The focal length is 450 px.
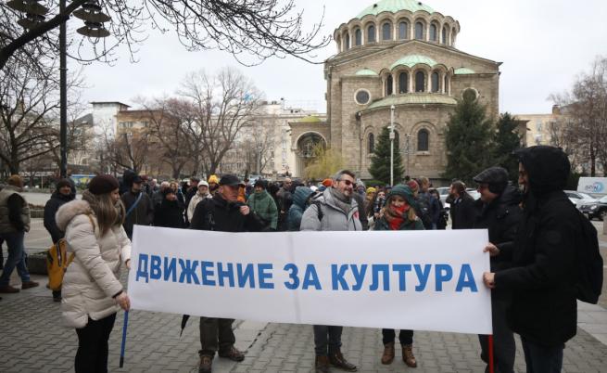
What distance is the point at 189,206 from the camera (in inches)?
448

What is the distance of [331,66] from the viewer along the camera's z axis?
55938 millimetres

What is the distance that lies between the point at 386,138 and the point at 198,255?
4123 cm

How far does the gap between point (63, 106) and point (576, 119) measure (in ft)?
148

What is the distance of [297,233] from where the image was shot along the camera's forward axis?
3.88 m

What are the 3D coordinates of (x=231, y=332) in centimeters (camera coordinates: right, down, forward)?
(-79, 160, 493)

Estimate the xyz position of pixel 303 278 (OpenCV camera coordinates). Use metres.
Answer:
(0.00, 0.79, 3.85)

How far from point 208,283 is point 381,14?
2303 inches

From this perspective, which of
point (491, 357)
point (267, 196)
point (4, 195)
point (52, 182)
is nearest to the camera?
point (491, 357)

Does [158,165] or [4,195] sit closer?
[4,195]

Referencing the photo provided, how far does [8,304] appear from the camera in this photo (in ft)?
22.2

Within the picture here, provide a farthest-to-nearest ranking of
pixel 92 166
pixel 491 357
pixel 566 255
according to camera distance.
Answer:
pixel 92 166
pixel 491 357
pixel 566 255

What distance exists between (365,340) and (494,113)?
168 feet

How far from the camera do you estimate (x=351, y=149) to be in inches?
2068

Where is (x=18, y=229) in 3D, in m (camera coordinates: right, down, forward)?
(-4.56, 0.69, 7.23)

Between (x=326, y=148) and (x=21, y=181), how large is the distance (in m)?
51.9

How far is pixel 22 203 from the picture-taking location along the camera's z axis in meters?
7.29

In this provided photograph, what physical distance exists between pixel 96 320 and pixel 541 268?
3127mm

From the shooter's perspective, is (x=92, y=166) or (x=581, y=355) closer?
(x=581, y=355)

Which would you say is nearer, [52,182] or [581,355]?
[581,355]

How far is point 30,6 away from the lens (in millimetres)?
7559

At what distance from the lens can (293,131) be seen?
61.3 metres

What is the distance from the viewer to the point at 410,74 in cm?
4862
